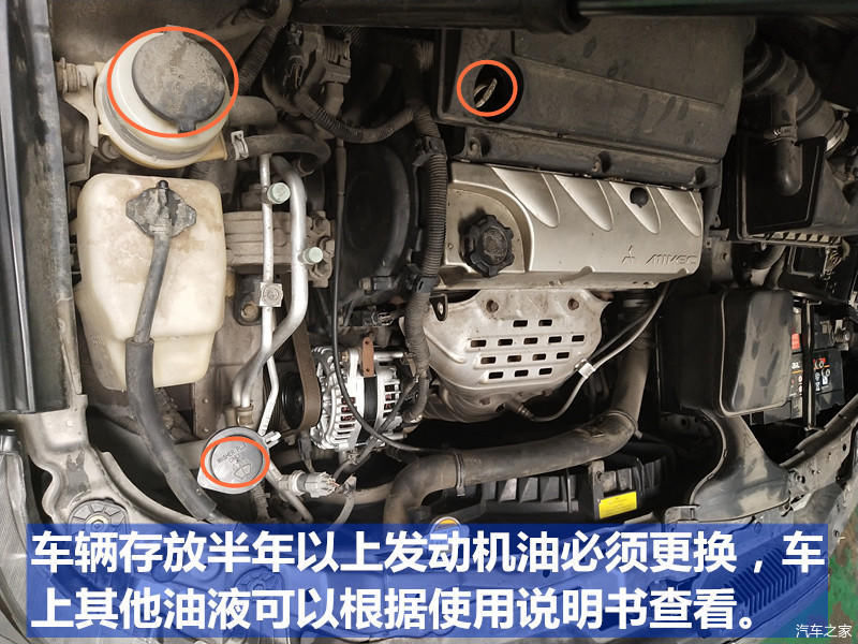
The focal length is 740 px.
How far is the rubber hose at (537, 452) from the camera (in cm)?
94.9
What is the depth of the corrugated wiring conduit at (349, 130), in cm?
71.6
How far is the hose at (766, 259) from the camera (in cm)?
116.9
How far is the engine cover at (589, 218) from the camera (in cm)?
80.3
